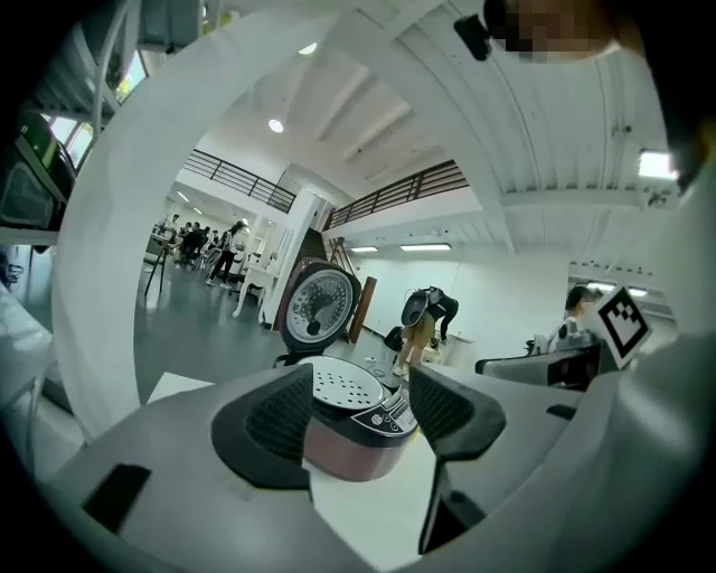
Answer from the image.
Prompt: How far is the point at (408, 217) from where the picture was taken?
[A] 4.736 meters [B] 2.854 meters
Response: [B] 2.854 meters

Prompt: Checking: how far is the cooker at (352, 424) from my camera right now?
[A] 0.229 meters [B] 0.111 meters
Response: [A] 0.229 meters

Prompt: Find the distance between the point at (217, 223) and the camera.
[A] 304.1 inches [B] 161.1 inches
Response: [B] 161.1 inches

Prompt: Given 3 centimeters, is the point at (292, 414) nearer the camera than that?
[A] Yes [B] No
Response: [B] No

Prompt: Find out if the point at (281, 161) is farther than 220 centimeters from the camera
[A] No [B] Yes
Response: [B] Yes

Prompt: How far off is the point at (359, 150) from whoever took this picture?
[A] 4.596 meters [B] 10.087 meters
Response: [A] 4.596 meters

